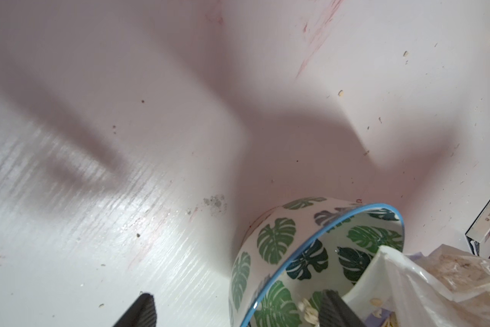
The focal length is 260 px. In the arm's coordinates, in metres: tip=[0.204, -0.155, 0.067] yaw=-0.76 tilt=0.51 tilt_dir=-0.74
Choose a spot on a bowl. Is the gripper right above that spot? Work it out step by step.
Bowl: at (274, 245)
Going straight down, the gripper lands at: (186, 215)
Gap right in the image ~ 0.029 m
Gap up in the image ~ 0.000 m
Image right, in the arm's axes = (cos(yaw), sin(yaw)) = (cos(-0.76), sin(-0.76)) = (0.725, -0.689)
Image up, in the arm's axes = (-sin(yaw), cos(yaw)) = (0.689, 0.725)
Move = gap right * image right + gap up * image up = 0.029 * (0.725, -0.689) + 0.000 * (0.689, 0.725) = (0.021, -0.020) m
Goal = tip + move = (0.204, -0.155) + (0.021, -0.020) = (0.225, -0.175) m
Length of the move = sqrt(0.021**2 + (-0.020)**2) = 0.029 m
Lined up (within 0.02 m)? 0.029 >= 0.02, so no
